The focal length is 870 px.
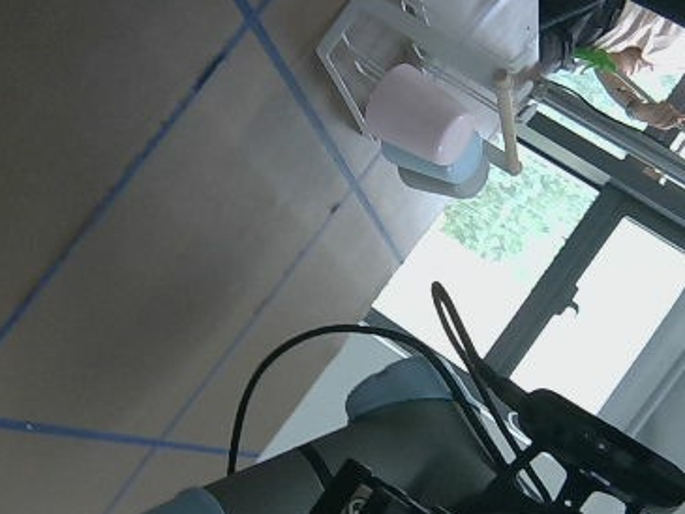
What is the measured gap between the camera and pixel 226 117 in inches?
30.63

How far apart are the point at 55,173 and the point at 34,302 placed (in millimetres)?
121

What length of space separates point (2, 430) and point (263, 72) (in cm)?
38.2

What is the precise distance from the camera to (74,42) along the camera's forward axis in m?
0.58

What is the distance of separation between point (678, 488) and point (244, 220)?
0.60 m

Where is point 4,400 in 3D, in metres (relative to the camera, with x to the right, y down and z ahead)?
(-0.279, 0.120, 0.744)

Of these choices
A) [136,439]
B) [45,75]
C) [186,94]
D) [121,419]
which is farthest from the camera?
[136,439]

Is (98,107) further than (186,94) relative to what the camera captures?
No

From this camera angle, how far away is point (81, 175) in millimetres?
662

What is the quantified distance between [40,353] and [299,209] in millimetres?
355

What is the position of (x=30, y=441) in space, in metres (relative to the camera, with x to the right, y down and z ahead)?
(-0.283, 0.169, 0.814)

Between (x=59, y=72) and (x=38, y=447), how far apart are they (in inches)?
15.50

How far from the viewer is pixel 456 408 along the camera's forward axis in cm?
53.5

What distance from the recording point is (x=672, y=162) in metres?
1.39

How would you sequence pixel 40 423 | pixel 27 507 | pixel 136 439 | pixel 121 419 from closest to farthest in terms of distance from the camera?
1. pixel 40 423
2. pixel 27 507
3. pixel 121 419
4. pixel 136 439

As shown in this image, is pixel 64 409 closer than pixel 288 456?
No

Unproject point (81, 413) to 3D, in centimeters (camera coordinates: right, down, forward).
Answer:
(-25.1, 15.2, 86.0)

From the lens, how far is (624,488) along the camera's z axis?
390 millimetres

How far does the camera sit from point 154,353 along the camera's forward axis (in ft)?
3.00

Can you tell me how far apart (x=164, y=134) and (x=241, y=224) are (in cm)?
20.6

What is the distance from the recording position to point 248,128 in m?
0.82

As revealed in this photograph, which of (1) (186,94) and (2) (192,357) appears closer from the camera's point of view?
(1) (186,94)

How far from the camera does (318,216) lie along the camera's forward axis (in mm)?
1060
